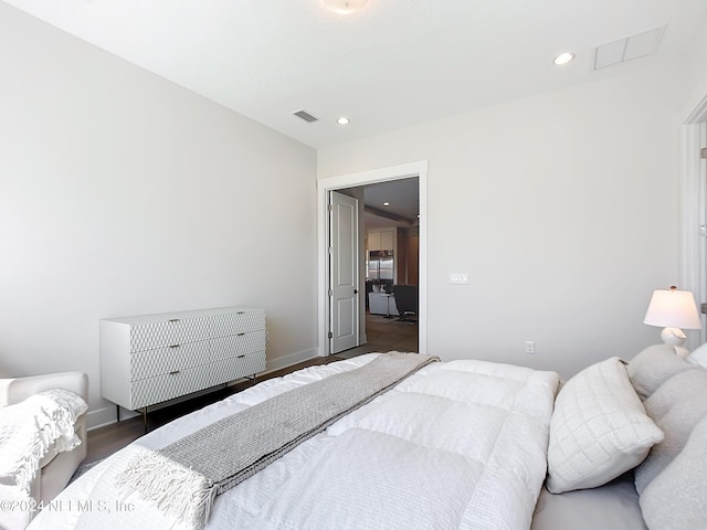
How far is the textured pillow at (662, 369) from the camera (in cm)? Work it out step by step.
Opposite edges: (637, 394), (689, 361)
Actual size ≈ 24.2 cm
Apparent size = √((689 - 637)² + (394 - 361)²) = 62 px
Focal length ≈ 360 px
Depth = focal length × actual size / apparent size = 360 × 24.2 / 62 = 140.5 cm
